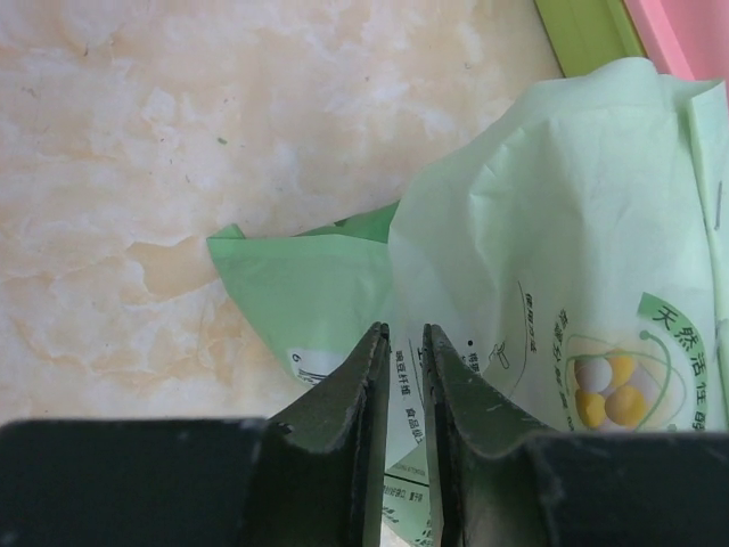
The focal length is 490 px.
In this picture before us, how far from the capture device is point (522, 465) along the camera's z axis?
3.7 cm

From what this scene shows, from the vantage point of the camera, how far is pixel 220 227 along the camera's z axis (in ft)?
0.830

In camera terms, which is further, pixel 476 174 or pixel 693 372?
pixel 476 174

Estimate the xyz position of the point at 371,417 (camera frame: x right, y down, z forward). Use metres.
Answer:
(0.002, 0.027, 0.094)

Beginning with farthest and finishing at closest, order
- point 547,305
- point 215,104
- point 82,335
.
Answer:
1. point 215,104
2. point 82,335
3. point 547,305

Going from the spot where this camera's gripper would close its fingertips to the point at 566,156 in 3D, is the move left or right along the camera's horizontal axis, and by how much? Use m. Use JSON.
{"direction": "right", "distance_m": 0.036}

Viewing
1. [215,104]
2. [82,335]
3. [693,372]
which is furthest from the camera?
[215,104]

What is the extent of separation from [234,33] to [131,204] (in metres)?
0.103

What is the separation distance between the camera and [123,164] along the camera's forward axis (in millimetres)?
245

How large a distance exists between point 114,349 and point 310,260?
0.101 meters

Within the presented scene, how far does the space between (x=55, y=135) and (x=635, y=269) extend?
0.828 feet

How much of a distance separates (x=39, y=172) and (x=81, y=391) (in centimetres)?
10.2

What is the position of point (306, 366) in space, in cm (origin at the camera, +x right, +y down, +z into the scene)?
(-2.5, 4.2, 22.5)

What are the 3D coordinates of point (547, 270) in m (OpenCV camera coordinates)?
(0.047, -0.001, 0.123)

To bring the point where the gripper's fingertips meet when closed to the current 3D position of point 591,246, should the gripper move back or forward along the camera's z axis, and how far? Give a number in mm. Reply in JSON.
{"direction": "back", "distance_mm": 39}

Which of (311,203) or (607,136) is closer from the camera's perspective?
(607,136)

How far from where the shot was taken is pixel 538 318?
0.128 metres

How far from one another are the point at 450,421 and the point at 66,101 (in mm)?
247

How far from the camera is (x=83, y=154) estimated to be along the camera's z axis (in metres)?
0.242

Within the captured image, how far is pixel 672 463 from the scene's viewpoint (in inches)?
1.19

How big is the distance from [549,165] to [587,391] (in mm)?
55

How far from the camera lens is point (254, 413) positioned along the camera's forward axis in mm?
250

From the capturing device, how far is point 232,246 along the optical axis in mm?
245

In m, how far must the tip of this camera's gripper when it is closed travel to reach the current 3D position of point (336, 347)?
0.073

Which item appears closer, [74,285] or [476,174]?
[476,174]

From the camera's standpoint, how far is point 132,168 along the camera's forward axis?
0.246 metres

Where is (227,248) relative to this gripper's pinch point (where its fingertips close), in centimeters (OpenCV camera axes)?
(-7.9, -3.1, 9.7)
